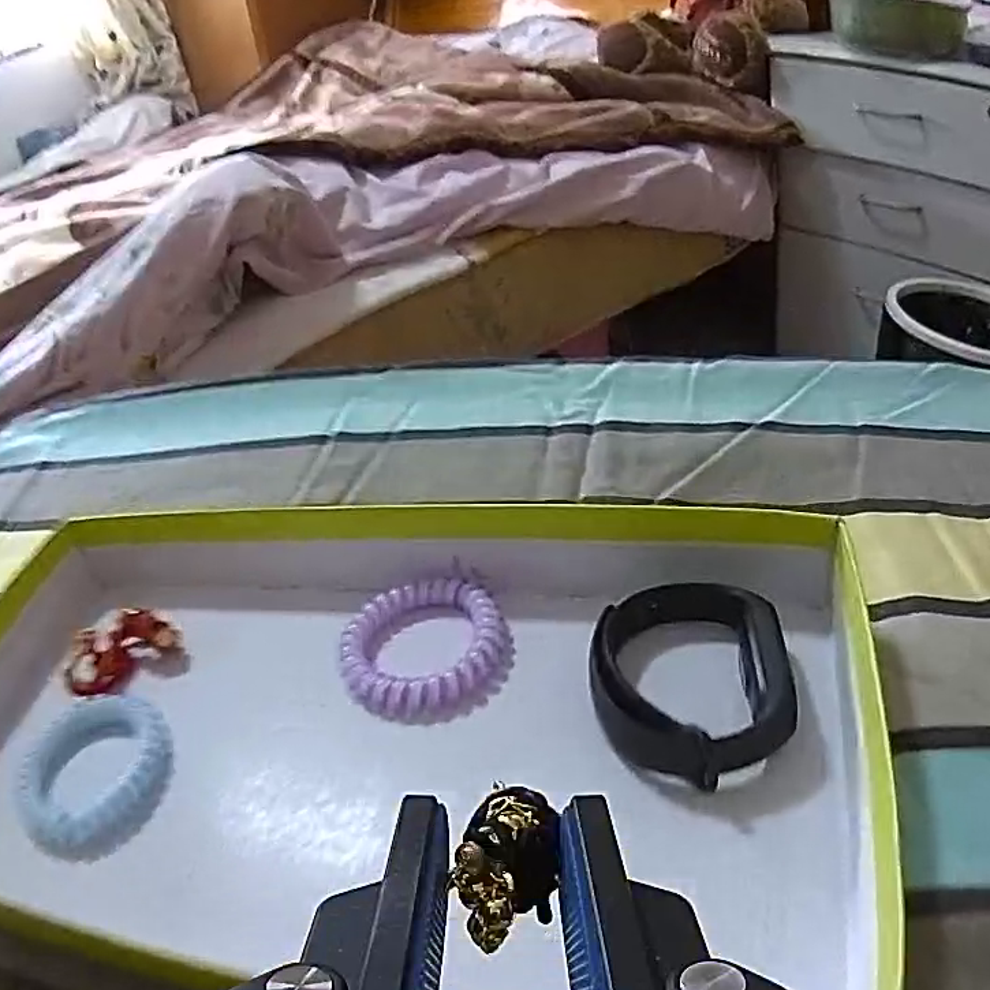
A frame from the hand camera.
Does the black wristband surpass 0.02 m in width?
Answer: yes
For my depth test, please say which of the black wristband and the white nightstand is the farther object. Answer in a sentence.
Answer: The white nightstand sits farther back.
